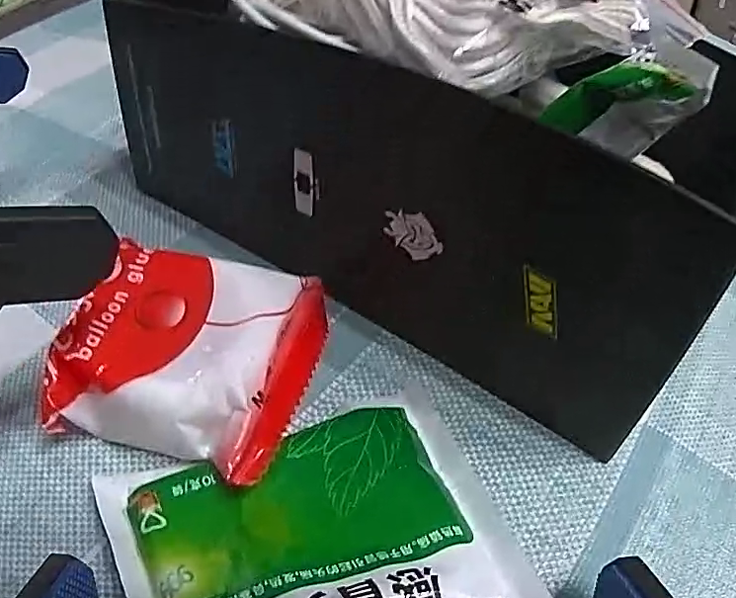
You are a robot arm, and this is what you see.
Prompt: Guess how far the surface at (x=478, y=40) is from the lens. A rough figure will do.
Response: 13 cm from the camera.

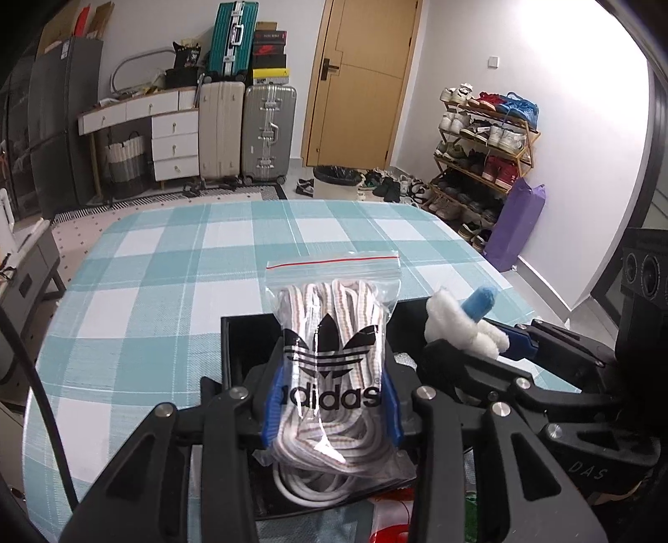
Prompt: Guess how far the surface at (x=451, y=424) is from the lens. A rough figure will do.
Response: 6 cm from the camera.

